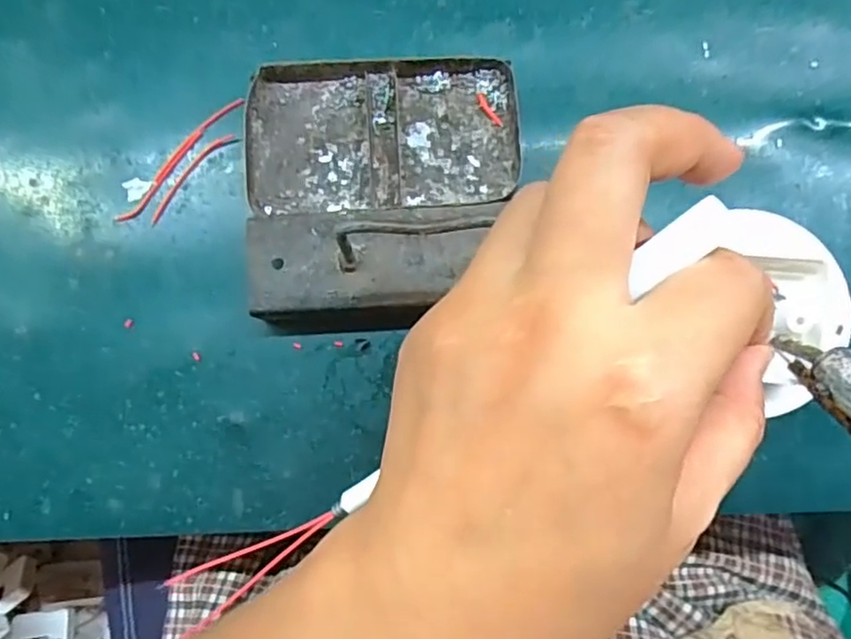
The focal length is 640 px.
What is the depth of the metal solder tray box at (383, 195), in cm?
26.2
